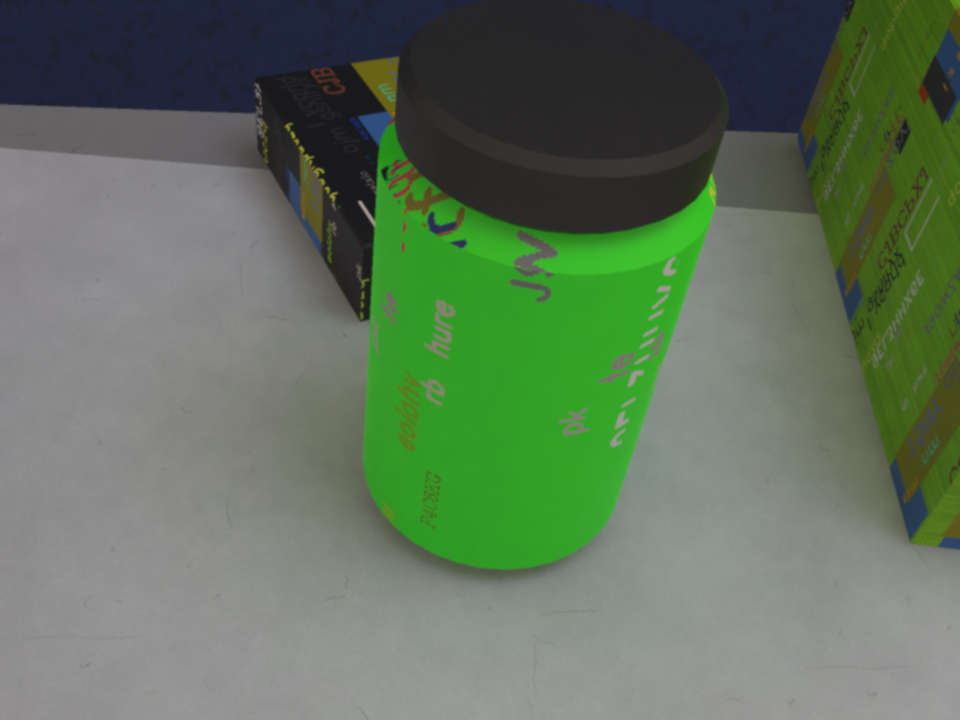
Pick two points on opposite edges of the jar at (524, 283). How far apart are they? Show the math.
Actual span ≈ 6.0 cm
Edge pixels: (374, 249), (677, 318)
Span in pixels = sqrt((677 - 374)^2 + (318 - 249)^2) = 311 px
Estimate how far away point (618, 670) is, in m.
0.229
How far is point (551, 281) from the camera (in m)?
0.176
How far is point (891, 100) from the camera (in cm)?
31.1
